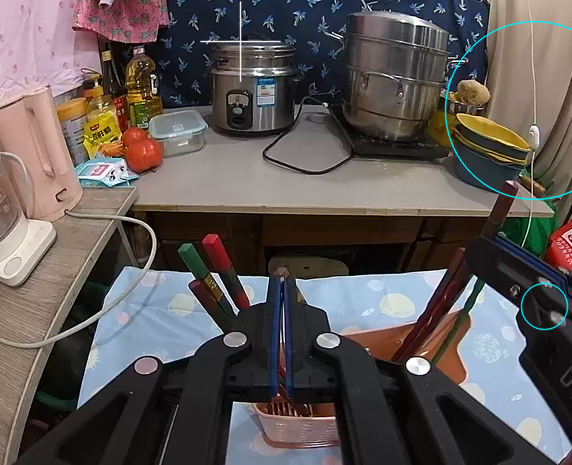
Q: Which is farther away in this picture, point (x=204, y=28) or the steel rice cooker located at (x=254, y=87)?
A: Point (x=204, y=28).
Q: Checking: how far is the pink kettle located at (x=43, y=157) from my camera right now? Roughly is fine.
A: 0.34 m.
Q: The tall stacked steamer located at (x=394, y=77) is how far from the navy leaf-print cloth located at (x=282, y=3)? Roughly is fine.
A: 0.50 m.
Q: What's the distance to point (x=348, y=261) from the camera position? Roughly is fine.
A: 1.02 m.
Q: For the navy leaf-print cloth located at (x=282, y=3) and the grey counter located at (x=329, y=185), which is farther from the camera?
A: The navy leaf-print cloth.
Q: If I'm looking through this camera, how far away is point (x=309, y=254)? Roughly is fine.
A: 1.03 m.
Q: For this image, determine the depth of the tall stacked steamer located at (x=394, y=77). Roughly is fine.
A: 0.55 m.
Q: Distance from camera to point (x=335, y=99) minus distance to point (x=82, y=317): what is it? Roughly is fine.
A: 0.52 m.
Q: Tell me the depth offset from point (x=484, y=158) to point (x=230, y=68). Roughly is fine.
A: 0.09 m.
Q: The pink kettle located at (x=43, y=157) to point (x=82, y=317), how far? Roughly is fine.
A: 0.34 m.
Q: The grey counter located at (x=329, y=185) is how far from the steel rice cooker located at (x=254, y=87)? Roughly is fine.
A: 0.32 m.
